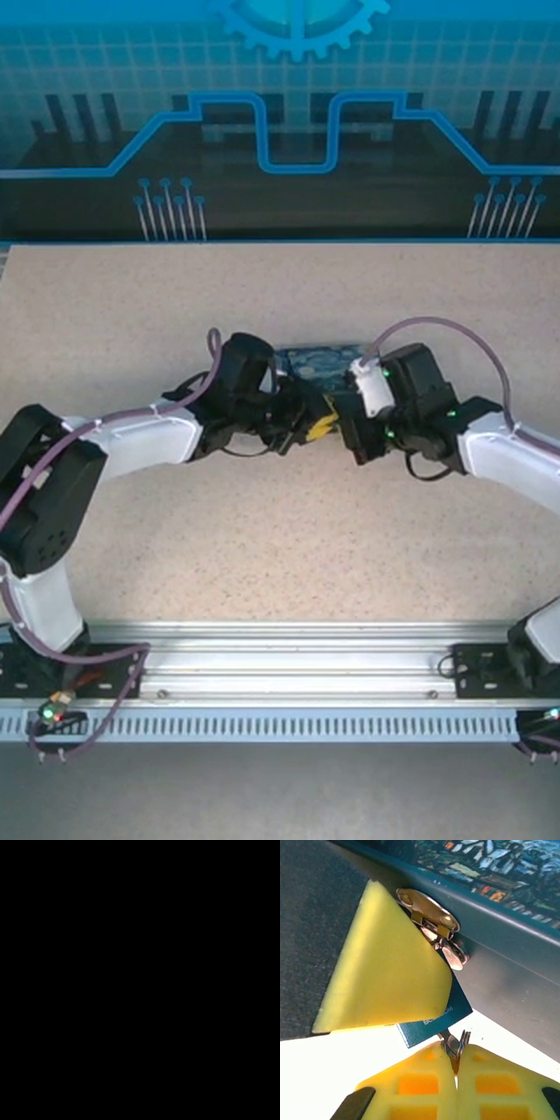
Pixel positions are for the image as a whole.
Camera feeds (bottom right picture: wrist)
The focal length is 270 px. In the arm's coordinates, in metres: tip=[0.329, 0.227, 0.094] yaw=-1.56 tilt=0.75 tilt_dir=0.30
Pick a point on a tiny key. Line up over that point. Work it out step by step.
Tiny key: at (454, 1044)
Spot straight below the gripper: (491, 1044)
Offset right in the picture ~ 0.001 m
Offset up in the picture ~ 0.005 m
Picture right, in the arm's axes = (cos(yaw), sin(yaw)) = (cos(-1.56), sin(-1.56)) = (0.011, -1.000)
Picture up, in the arm's axes = (-sin(yaw), cos(yaw)) = (1.000, 0.011)
Move = offset right * picture right + offset up * picture up = 0.001 * (0.011, -1.000) + 0.005 * (1.000, 0.011) = (0.005, -0.001) m
Target = tip + move = (0.329, 0.227) + (0.005, -0.001) = (0.334, 0.226) m
Distance to move = sqrt(0.005**2 + (-0.001)**2) = 0.005 m
Lined up before moving (within 0.02 m)? 0.005 < 0.02, so yes
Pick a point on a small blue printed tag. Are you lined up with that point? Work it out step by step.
Small blue printed tag: at (435, 1021)
Spot straight below the gripper: (491, 1044)
Offset right in the picture ~ -0.005 m
Offset up in the picture ~ 0.012 m
Picture right, in the arm's axes = (cos(yaw), sin(yaw)) = (cos(-1.56), sin(-1.56)) = (0.011, -1.000)
Picture up, in the arm's axes = (-sin(yaw), cos(yaw)) = (1.000, 0.011)
Move = offset right * picture right + offset up * picture up = -0.005 * (0.011, -1.000) + 0.012 * (1.000, 0.011) = (0.012, 0.005) m
Target = tip + move = (0.329, 0.227) + (0.012, 0.005) = (0.341, 0.232) m
Distance to move = sqrt(0.012**2 + 0.005**2) = 0.013 m
Lined up (within 0.02 m)? 0.013 < 0.02, so yes
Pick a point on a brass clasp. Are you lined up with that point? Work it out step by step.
Brass clasp: at (429, 916)
Spot straight below the gripper: (491, 1044)
Offset right in the picture ~ -0.003 m
Offset up in the picture ~ 0.044 m
Picture right, in the arm's axes = (cos(yaw), sin(yaw)) = (cos(-1.56), sin(-1.56)) = (0.011, -1.000)
Picture up, in the arm's axes = (-sin(yaw), cos(yaw)) = (1.000, 0.011)
Move = offset right * picture right + offset up * picture up = -0.003 * (0.011, -1.000) + 0.044 * (1.000, 0.011) = (0.044, 0.003) m
Target = tip + move = (0.329, 0.227) + (0.044, 0.003) = (0.373, 0.230) m
Distance to move = sqrt(0.044**2 + 0.003**2) = 0.044 m
Lined up (within 0.02 m)? 0.044 >= 0.02, so no
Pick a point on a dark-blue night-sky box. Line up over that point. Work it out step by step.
Dark-blue night-sky box: at (555, 929)
Spot straight below the gripper: (491, 1044)
Offset right in the picture ~ 0.033 m
Offset up in the picture ~ 0.032 m
Picture right, in the arm's axes = (cos(yaw), sin(yaw)) = (cos(-1.56), sin(-1.56)) = (0.011, -1.000)
Picture up, in the arm's axes = (-sin(yaw), cos(yaw)) = (1.000, 0.011)
Move = offset right * picture right + offset up * picture up = 0.033 * (0.011, -1.000) + 0.032 * (1.000, 0.011) = (0.032, -0.033) m
Target = tip + move = (0.329, 0.227) + (0.032, -0.033) = (0.361, 0.194) m
Distance to move = sqrt(0.032**2 + (-0.033)**2) = 0.046 m
Lined up before moving (within 0.02 m)? 0.046 >= 0.02, so no
